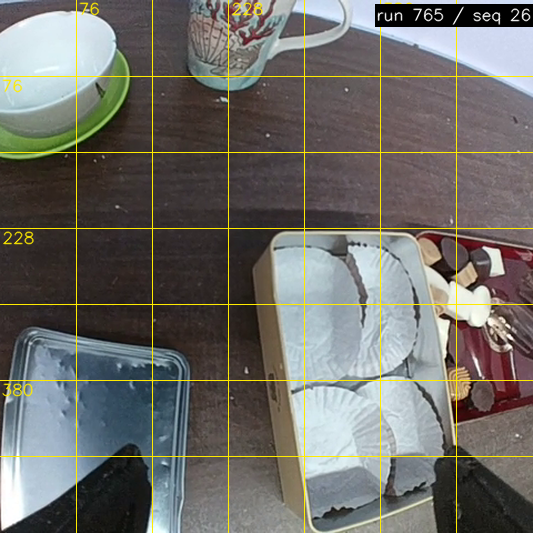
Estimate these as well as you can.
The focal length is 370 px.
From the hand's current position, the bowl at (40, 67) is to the left.
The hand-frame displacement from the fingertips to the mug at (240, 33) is 41 mm left, 158 mm up and 242 mm forward.
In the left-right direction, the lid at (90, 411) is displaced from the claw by 130 mm left.
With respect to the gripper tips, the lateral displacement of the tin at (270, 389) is 14 mm left.
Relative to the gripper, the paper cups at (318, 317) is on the right.
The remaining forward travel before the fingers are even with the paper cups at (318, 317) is 177 mm.
